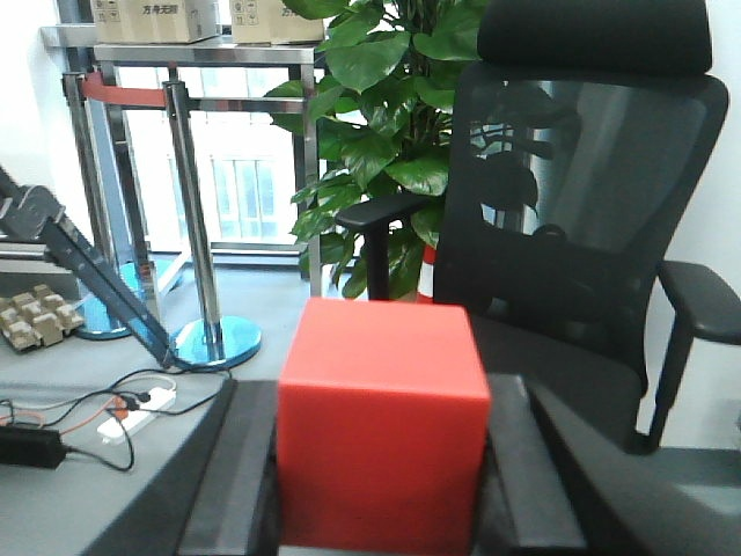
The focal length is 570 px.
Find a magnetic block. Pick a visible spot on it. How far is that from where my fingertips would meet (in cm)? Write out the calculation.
Where the fingertips would meet: at (371, 398), depth ~ 12.0 cm
Magnetic block: at (382, 429), depth ~ 8.3 cm
Forward = object depth - fingertip depth = 8.3 - 12.0 = -3.7 cm
Right of the fingertips ~ 0.2 cm
Down from the fingertips ~ -0.5 cm
Total distance = sqrt(forward**2 + right**2 + down**2) = sqrt((-3.7)**2 + 0.2**2 + (-0.5)**2) = 3.7 cm
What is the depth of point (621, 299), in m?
1.077
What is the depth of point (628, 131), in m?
1.035
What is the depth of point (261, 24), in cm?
159.6
